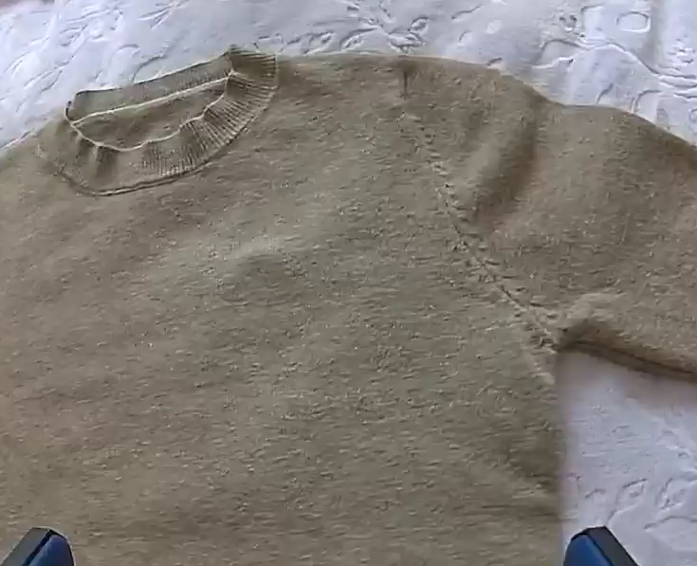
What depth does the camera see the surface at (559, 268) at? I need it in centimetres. 27.9
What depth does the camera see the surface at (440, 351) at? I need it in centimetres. 27.3
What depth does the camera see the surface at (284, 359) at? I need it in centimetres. 28.6
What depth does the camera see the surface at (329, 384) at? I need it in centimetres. 27.6
